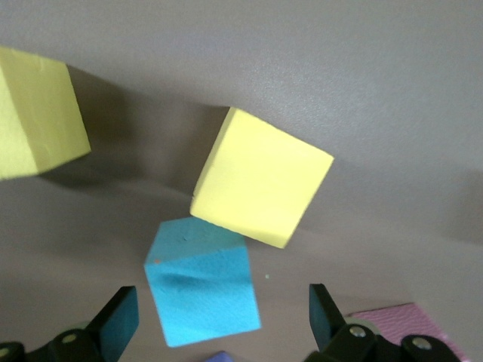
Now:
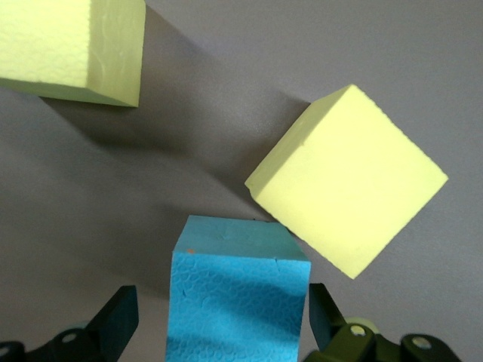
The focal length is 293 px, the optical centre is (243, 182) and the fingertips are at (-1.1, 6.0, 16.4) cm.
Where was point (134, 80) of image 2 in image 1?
[79, 133]
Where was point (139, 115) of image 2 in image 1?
[95, 155]
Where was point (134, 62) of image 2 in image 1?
[74, 119]
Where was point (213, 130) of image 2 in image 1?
[157, 149]
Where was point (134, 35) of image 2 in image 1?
[65, 99]
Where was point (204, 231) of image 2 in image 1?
[170, 236]
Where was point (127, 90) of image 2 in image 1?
[75, 145]
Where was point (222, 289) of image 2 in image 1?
[190, 281]
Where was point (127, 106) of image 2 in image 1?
[82, 156]
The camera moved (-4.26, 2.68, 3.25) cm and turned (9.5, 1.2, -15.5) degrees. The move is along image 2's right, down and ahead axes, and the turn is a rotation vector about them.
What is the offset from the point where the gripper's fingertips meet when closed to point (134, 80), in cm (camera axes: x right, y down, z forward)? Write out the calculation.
In image 1: (79, 133)
Lens distortion: small
With the camera's turn undone = (79, 133) rotated by (-9.5, -1.2, 15.5) degrees = (88, 139)
Shift in y = 139 - 80 = 59 px
Pixels from centre = 139 - 182 = -43 px
Depth = (focal length × move down - pixels from centre × move ahead) / shift = (293 × 2.68 - (-43) × 3.25) / 59 = (785.24 - (-139.75)) / 59 = 924.99 / 59 = 15.7 cm
Right of the camera = (x - centre x) × depth / focal length = (134 - 243) × 15.7 / 293 = -5.8 cm
Down from the camera = (y - centre y) × depth / focal length = (80 - 182) × 15.7 / 293 = -5.5 cm
Offset = (right, down, depth) - fingertips = (-5.8, -5.5, 15.7) - (-1.1, 6.0, 16.4) = (-4.7, -11.5, -0.7) cm
Is that point where the fingertips would close? no
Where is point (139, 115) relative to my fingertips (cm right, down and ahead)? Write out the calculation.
In image 1: (95, 155)
Lens distortion: small
With the camera's turn undone = (95, 155) rotated by (-9.5, -1.2, 15.5) degrees = (95, 164)
Shift in y = 164 - 115 = 49 px
Pixels from centre = 164 - 182 = -18 px
Depth = (focal length × move down - pixels from centre × move ahead) / shift = (293 × 2.68 - (-18) × 3.25) / 49 = (785.24 - (-58.5)) / 49 = 843.74 / 49 = 17.2 cm
Right of the camera = (x - centre x) × depth / focal length = (139 - 243) × 17.2 / 293 = -6.1 cm
Down from the camera = (y - centre y) × depth / focal length = (115 - 182) × 17.2 / 293 = -3.9 cm
Offset = (right, down, depth) - fingertips = (-6.1, -3.9, 17.2) - (-1.1, 6.0, 16.4) = (-5.0, -9.9, 0.8) cm
Is that point where the fingertips would close? no
